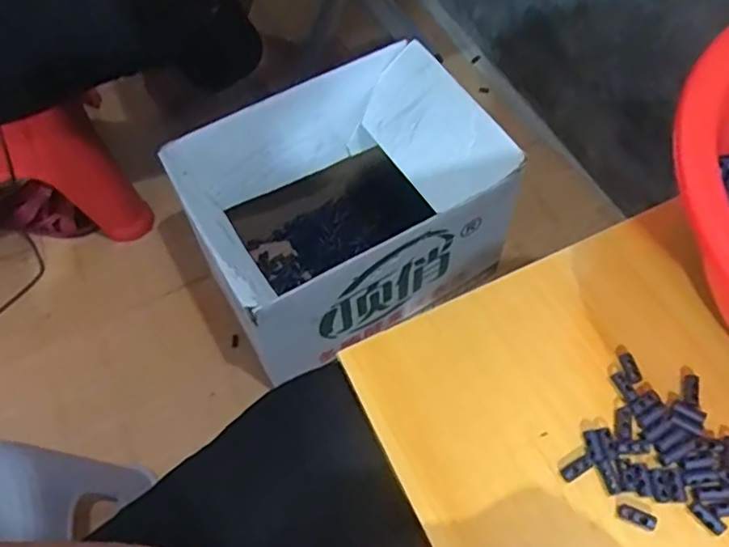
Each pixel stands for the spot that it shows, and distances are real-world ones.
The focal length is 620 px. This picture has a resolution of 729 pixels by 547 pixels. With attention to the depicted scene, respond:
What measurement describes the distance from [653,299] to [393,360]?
0.573 ft

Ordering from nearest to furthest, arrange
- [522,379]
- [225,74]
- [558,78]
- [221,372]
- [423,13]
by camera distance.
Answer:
[522,379], [221,372], [558,78], [225,74], [423,13]

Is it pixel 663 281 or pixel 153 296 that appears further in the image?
pixel 153 296

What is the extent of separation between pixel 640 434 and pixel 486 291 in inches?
4.92

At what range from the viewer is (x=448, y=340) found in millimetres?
399

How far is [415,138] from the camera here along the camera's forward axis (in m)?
0.852

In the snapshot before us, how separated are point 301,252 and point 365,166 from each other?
0.180m

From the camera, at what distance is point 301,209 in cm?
105.7

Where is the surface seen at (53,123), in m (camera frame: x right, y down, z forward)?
(-0.437, -0.211, 0.876)

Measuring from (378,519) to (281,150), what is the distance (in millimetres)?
624

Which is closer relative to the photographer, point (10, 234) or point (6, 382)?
point (6, 382)

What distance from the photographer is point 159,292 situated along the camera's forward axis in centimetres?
103.5

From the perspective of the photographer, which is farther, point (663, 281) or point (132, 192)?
point (132, 192)

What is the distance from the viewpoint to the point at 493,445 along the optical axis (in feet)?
1.201

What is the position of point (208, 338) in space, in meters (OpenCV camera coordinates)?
(-0.249, 0.104, 0.998)

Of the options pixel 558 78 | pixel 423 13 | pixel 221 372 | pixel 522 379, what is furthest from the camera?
pixel 423 13

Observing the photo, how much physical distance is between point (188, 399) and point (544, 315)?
691mm

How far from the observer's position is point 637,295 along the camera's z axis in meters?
0.408

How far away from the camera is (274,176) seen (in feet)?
3.027

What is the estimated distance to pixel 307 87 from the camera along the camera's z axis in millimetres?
855

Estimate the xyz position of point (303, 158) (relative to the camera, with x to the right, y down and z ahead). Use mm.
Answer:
(-90, -170, 919)

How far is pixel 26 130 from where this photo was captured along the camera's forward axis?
2.846ft

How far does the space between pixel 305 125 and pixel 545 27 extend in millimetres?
460
